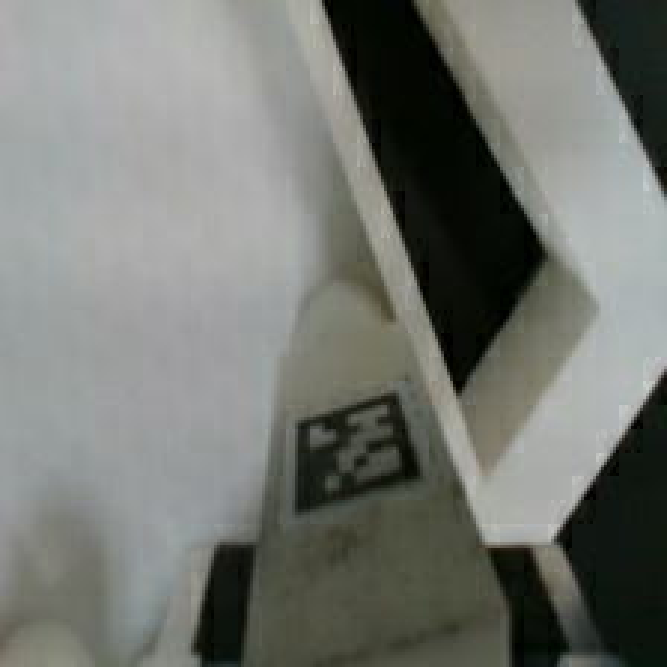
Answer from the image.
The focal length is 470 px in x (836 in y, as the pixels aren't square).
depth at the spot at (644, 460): 15.3 cm
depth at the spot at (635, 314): 11.5 cm
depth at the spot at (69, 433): 14.5 cm
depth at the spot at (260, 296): 13.8 cm
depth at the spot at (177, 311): 13.9 cm
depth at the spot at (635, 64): 13.0 cm
